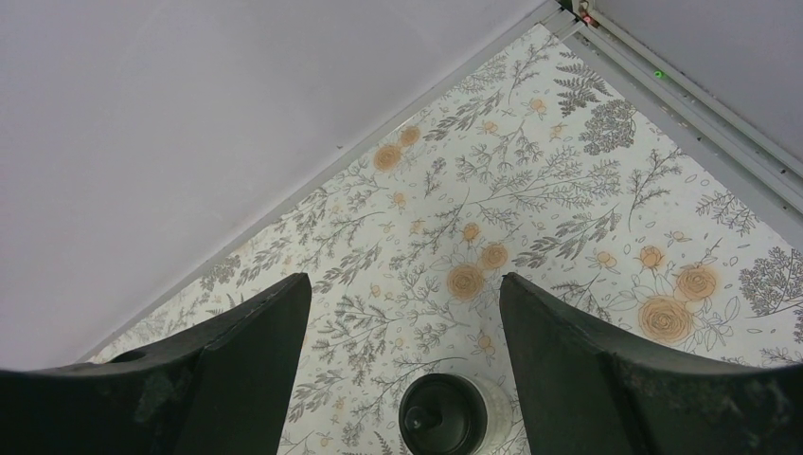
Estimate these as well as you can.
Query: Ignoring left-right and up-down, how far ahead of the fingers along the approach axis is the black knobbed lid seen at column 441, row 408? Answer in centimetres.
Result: 0.8 centimetres more.
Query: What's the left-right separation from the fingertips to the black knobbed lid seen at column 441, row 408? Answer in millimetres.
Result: It comes to 27 millimetres to the right.
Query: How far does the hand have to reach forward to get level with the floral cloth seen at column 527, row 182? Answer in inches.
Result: About 9.5 inches.
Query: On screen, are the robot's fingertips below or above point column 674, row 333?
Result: In the photo, the robot's fingertips are above point column 674, row 333.
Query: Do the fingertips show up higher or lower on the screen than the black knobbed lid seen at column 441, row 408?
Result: In the photo, the fingertips appear higher than the black knobbed lid seen at column 441, row 408.
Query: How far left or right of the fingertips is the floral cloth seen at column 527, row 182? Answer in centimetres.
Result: I'd say 13.3 centimetres to the right.
